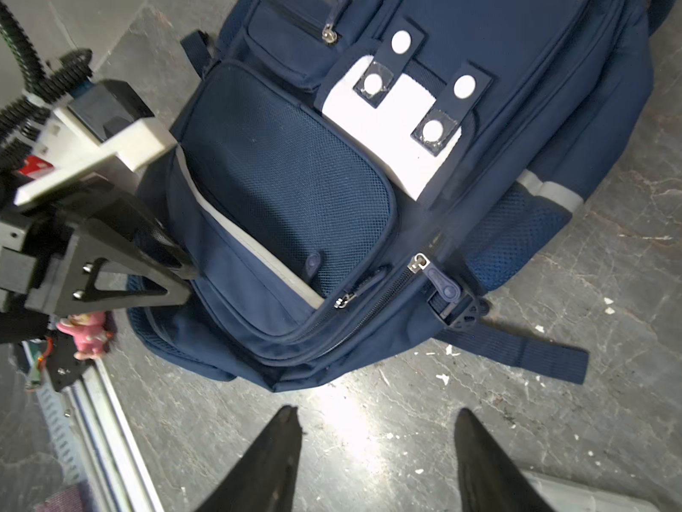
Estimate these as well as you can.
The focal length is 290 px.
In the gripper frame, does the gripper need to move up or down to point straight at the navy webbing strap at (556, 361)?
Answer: down
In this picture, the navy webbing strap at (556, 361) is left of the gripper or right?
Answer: right
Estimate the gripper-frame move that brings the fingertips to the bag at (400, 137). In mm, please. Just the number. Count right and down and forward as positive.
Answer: +19, -64, +169
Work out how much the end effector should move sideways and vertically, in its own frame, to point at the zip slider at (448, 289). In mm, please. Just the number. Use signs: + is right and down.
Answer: +50, +21
